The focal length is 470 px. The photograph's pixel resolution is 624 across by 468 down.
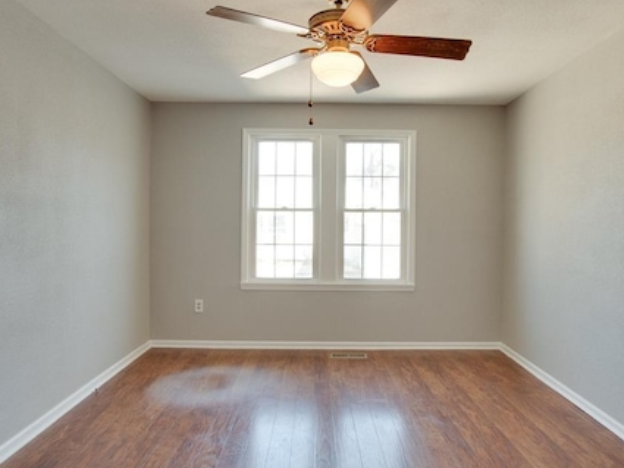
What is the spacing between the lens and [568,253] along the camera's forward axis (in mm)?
3430

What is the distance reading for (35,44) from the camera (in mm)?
2886

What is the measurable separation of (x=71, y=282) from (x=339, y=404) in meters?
2.04

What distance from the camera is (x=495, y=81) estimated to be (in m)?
3.90

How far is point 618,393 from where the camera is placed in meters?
2.80

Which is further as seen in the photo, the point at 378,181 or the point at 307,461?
the point at 378,181

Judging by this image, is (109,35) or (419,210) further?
(419,210)

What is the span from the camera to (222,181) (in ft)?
15.6

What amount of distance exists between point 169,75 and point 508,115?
10.5 feet

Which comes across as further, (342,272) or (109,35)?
(342,272)

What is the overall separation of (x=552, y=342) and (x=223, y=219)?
10.4ft

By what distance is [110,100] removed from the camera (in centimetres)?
389

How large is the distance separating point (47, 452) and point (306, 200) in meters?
3.01

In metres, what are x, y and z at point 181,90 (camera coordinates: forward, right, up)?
(4.33, -1.18, 1.31)

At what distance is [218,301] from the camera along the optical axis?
478 cm

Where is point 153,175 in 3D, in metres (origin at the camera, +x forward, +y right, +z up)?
(4.79, -1.58, 0.59)

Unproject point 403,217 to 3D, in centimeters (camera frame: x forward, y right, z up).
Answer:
(482, 94, 17)

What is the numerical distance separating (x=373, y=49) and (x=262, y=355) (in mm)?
3130

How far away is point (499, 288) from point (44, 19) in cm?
437

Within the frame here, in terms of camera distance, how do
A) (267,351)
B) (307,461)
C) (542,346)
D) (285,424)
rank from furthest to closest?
(267,351) > (542,346) > (285,424) > (307,461)

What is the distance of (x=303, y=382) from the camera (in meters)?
3.76

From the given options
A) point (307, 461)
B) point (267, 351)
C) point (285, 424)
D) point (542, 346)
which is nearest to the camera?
point (307, 461)

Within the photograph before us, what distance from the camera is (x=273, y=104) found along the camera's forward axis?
4.74m
